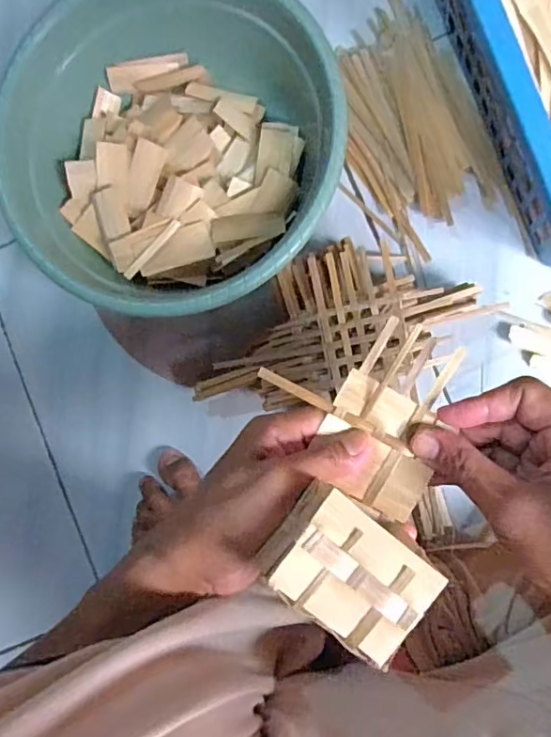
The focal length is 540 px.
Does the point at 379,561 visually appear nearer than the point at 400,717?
Yes

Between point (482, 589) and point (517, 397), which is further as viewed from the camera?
point (482, 589)

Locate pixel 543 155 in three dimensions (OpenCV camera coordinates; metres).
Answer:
(0.189, -0.149, 0.383)

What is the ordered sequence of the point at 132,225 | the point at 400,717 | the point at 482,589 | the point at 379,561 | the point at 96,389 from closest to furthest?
1. the point at 379,561
2. the point at 400,717
3. the point at 482,589
4. the point at 132,225
5. the point at 96,389

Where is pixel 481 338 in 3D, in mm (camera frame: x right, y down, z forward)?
(195, -28, 514)

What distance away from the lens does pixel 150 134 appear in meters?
0.51

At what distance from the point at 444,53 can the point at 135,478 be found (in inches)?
20.32

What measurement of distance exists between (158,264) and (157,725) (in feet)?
1.26

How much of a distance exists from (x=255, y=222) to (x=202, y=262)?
0.06 meters

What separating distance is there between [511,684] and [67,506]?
43.3 centimetres

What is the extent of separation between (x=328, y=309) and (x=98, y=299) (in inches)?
7.67

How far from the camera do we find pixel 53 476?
0.56 m

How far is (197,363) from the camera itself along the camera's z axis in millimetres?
548

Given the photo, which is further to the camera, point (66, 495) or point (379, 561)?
point (66, 495)

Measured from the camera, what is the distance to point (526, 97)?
1.274 ft

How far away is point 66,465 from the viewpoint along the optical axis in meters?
0.56

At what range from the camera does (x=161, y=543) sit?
0.29 metres

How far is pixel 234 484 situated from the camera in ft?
0.94

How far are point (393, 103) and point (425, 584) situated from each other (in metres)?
0.44

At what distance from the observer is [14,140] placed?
476mm

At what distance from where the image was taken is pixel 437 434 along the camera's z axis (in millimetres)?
301

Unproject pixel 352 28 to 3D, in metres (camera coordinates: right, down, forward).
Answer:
(0.076, -0.334, 0.541)

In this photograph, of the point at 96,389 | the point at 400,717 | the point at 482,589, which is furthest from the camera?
the point at 96,389
